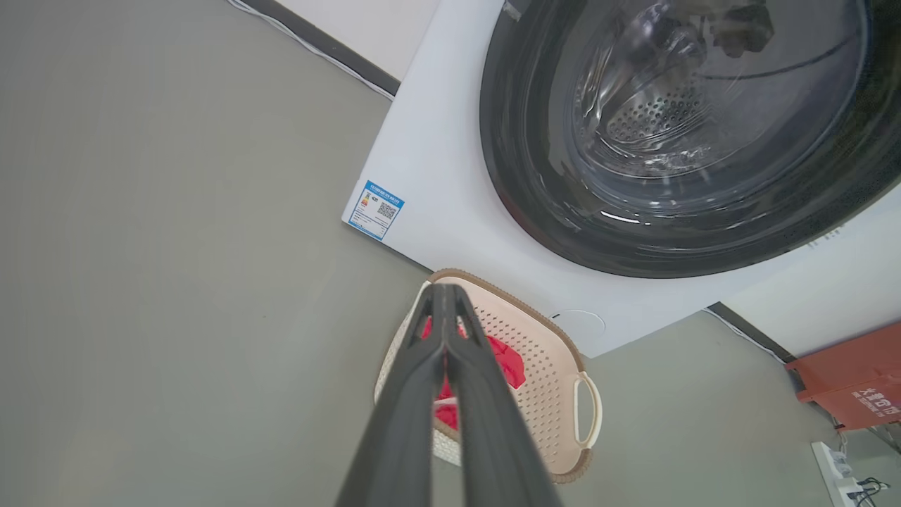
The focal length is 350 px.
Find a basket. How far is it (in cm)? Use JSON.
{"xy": [545, 396], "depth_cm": 59.1}
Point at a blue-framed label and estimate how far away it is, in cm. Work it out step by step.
Pixel: (376, 208)
Endpoints: (358, 201), (392, 221)
Apparent span = sqrt((392 - 358)**2 + (221 - 201)**2) = 39 px
Real span ~ 7.3 cm
Depth = focal length * real span / apparent span = 350 * 7.3 / 39 = 65.5 cm
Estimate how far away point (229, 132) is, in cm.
69.0
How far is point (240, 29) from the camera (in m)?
0.883
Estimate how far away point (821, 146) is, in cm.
38.6
